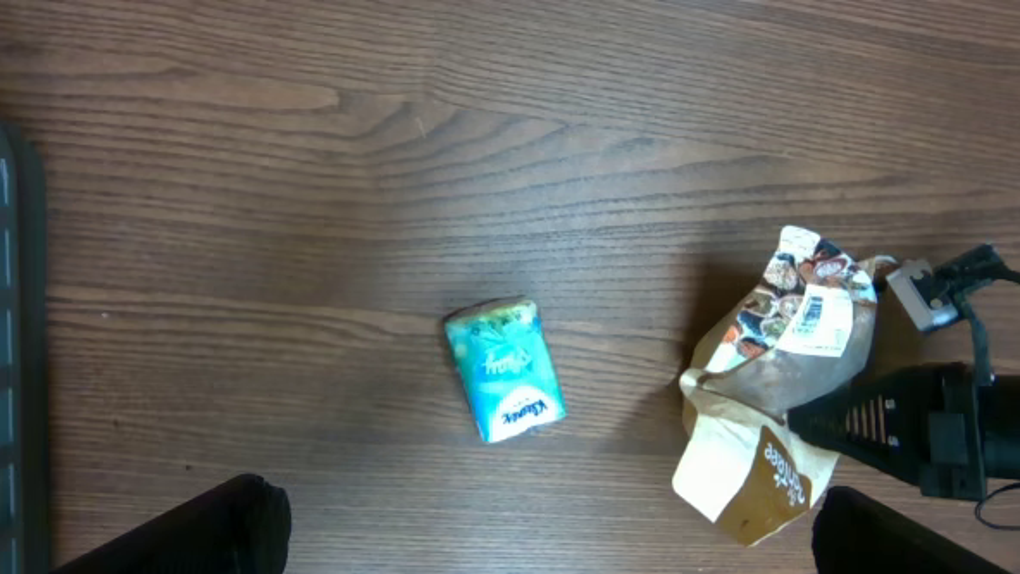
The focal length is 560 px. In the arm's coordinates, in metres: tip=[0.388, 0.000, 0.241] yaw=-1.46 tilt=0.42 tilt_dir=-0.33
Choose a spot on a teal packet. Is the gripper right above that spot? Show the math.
Teal packet: pixel (497, 338)
Going straight down, the gripper lands at: (471, 344)
Error right in the image: about 0.013 m
Error up in the image: about 0.004 m
Image right, in the arm's axes = (cos(yaw), sin(yaw)) = (cos(-1.46), sin(-1.46)) = (0.111, -0.994)
Image up, in the arm's axes = (-sin(yaw), cos(yaw)) = (0.994, 0.111)
Move = error right * image right + error up * image up = 0.013 * (0.111, -0.994) + 0.004 * (0.994, 0.111) = (0.005, -0.012) m
New position = tip + move = (0.388, 0.000) + (0.005, -0.012) = (0.393, -0.012) m
Length of the move = sqrt(0.005^2 + (-0.012)^2) = 0.013 m
Lined up (within 0.02 m)? 0.013 < 0.02, so yes
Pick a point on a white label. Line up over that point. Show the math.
White label: pixel (817, 330)
Going straight down, the gripper lands at: (471, 344)
Error right in the image: about 0.200 m
Error up in the image: about 0.008 m
Image right, in the arm's axes = (cos(yaw), sin(yaw)) = (cos(-1.46), sin(-1.46)) = (0.111, -0.994)
Image up, in the arm's axes = (-sin(yaw), cos(yaw)) = (0.994, 0.111)
Move = error right * image right + error up * image up = 0.200 * (0.111, -0.994) + 0.008 * (0.994, 0.111) = (0.030, -0.198) m
New position = tip + move = (0.388, 0.000) + (0.030, -0.198) = (0.418, -0.198) m
Length of the move = sqrt(0.030^2 + (-0.198)^2) = 0.200 m
Lined up before moving (within 0.02 m)? 0.200 >= 0.02, so no
